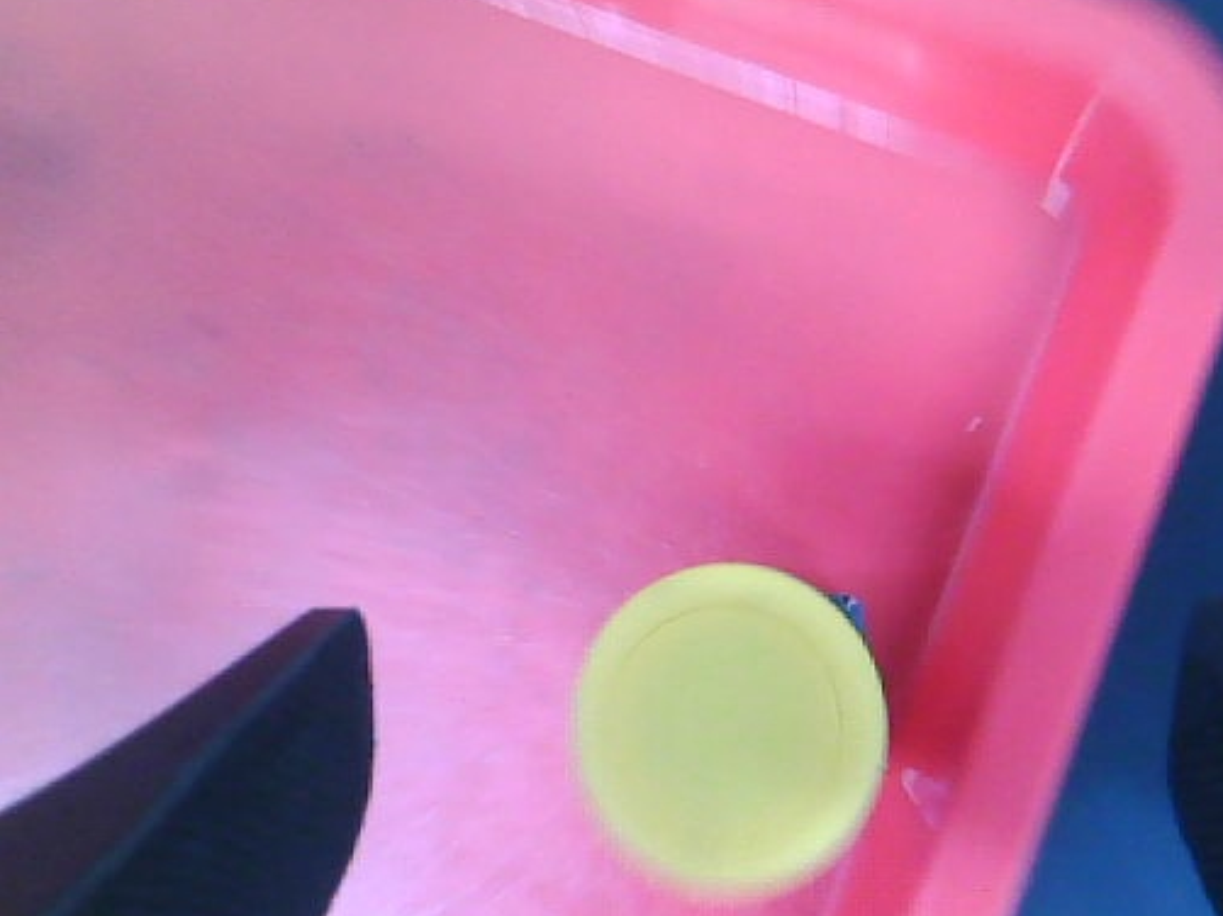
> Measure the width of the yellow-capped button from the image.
3.7 cm
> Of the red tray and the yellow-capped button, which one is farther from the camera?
The red tray
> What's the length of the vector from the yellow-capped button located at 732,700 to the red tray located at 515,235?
12.9 cm
